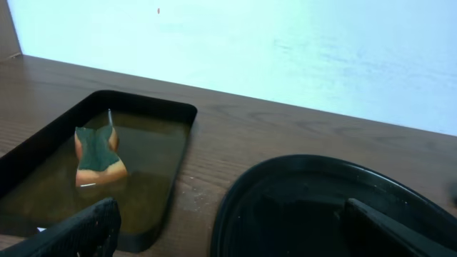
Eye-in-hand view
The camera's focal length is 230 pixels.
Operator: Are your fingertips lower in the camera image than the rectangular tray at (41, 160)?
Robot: yes
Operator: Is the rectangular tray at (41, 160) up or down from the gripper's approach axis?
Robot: down
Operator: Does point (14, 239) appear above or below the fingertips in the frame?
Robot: below
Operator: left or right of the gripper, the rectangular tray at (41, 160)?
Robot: left
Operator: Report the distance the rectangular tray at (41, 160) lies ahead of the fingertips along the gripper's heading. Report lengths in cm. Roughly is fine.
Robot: 18
